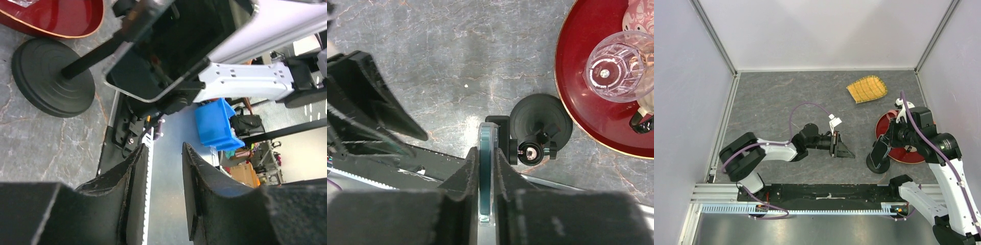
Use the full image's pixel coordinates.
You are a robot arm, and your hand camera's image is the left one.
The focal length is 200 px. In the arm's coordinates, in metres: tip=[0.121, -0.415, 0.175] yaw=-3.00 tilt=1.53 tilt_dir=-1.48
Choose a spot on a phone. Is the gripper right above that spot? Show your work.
Phone: pixel (168, 46)
Where the gripper would land: (46, 188)
Gap right in the picture ≈ -0.015 m, after correcting for the viewing angle (in raw pixels, the point is right of the landing spot)
Gap up in the picture ≈ 0.097 m
Picture right, in the arm's axes = (cos(yaw), sin(yaw)) = (cos(-3.00), sin(-3.00)) = (-0.990, -0.141)
Picture up, in the arm's axes = (-sin(yaw), cos(yaw)) = (0.141, -0.990)
Move = gap right × picture right + gap up × picture up = -0.015 × (-0.990, -0.141) + 0.097 × (0.141, -0.990) = (0.029, -0.094) m
New position = tip + move = (0.121, -0.415) + (0.029, -0.094) = (0.150, -0.509) m
Length of the move = √(0.029² + (-0.094)²) = 0.098 m
Lined up (within 0.02 m)? 0.098 ≥ 0.02, so no
